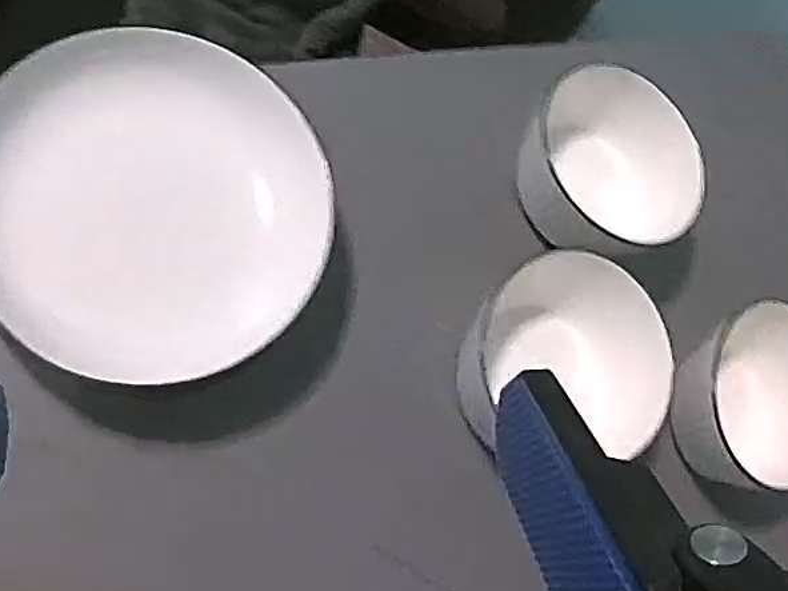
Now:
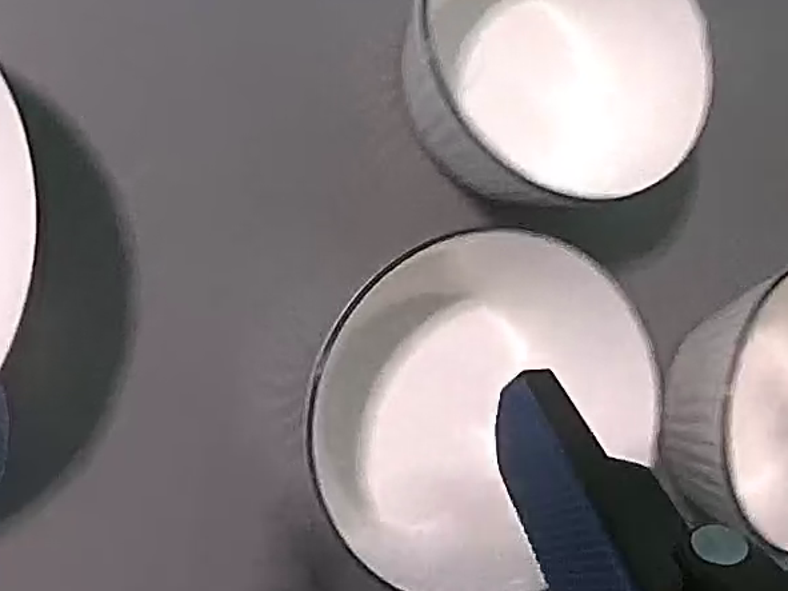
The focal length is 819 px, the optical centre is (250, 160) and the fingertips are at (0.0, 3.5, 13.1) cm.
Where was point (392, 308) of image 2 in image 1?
[509, 309]
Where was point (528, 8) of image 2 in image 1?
[591, 141]
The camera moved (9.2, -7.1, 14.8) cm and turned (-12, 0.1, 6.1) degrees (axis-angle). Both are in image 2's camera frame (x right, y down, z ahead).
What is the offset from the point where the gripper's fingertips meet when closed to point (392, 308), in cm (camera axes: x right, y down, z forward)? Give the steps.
Same point in image 1: (509, 309)
Lens distortion: small
Corrected for the turn = (509, 309) rotated by (12, -0.1, -6.1) degrees = (509, 108)
Shift in y = 108 - 308 = -200 px
Pixels from centre = 108 - 160 = -52 px
Depth = (focal length · move down - pixels from centre · move ahead) / shift = (819 · (-7.1) - (-52) · 14.8) / (-200) = (-5814.9 - (-769.6)) / (-200) = -5045.3 / (-200) = 25.2 cm
Right of the camera ≈ 4.5 cm
Down from the camera ≈ 4.7 cm
Offset = (right, down, depth) - fingertips = (4.5, 4.7, 25.2) - (0.0, 3.5, 13.1) = (4.5, 1.2, 12.1) cm
If I closed now, would that point be between the fingertips? no
